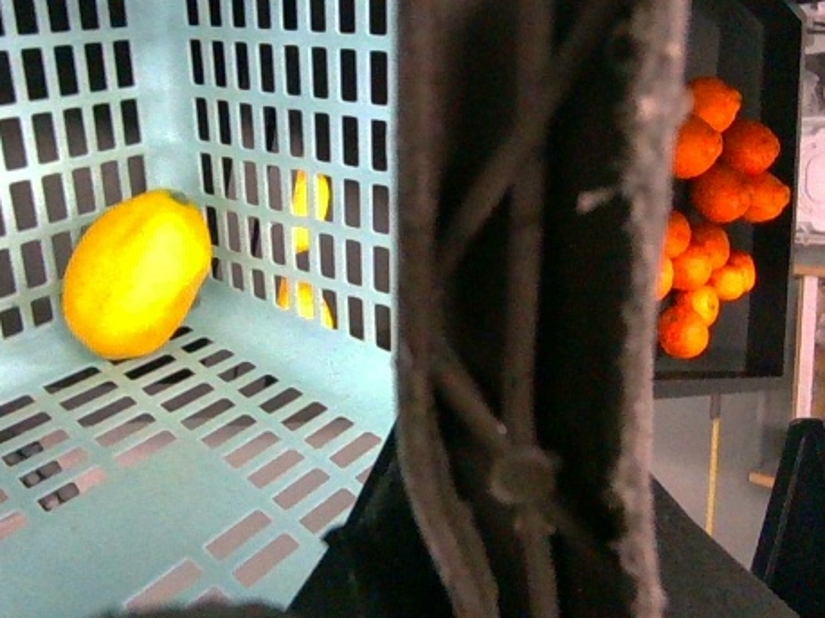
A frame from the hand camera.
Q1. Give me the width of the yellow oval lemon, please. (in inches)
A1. 2.2

